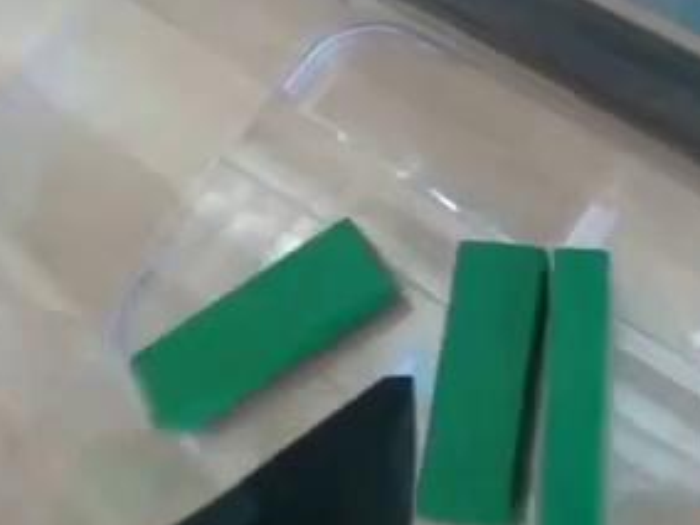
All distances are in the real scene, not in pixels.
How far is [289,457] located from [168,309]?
175 mm

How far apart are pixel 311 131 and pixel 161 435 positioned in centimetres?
10.0

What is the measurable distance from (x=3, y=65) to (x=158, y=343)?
0.137m

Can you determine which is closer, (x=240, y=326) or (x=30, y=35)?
(x=240, y=326)

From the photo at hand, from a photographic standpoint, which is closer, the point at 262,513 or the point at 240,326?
the point at 262,513

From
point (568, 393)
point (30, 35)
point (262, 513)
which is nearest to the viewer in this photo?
point (262, 513)

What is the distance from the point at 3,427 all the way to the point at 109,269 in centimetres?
5.5

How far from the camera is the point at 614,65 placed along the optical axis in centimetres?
22.0

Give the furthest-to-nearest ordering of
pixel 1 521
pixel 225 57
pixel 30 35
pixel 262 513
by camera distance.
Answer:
pixel 30 35 > pixel 225 57 > pixel 1 521 > pixel 262 513

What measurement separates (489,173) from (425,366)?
58mm

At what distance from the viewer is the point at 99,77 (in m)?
0.289

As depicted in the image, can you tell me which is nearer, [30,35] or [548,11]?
[548,11]

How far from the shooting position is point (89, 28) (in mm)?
298

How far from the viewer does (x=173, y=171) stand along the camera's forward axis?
0.266 meters

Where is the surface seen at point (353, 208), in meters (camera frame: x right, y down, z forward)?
(0.002, -0.016, 0.238)

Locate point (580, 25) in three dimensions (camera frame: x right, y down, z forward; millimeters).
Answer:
(68, -70, 227)

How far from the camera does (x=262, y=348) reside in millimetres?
223

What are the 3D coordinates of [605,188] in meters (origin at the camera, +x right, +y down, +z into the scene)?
(0.070, -0.021, 0.211)

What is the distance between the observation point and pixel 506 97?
0.232m

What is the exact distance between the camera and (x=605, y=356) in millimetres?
185

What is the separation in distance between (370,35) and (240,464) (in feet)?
0.450

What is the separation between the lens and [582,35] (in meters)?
0.227

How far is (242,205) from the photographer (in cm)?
25.2
